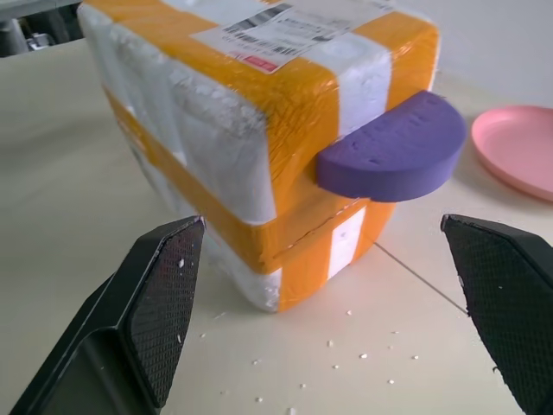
Pixel (178, 18) — depth? -> approx. 20.5 centimeters
Guess how far the purple half-disc handle at (393, 147) is from the lens. -> approx. 17.0 centimeters
If I'm looking through this camera, how far away is pixel (483, 275)? -> approx. 8.2 centimeters
Tell me the distance between pixel (178, 18) and the purple half-disc handle at (393, 147). -> approx. 14.9 centimeters
Give the depth of pixel (365, 323) relative to the camera. -> approx. 28.7 centimeters
Does pixel (138, 368) or pixel (188, 231) sit farther from the camera? -> pixel (188, 231)
From this vantage point, how far off is pixel (168, 296)? -> approx. 7.4 centimeters
what depth is pixel (510, 346) at -> approx. 7.1 centimeters
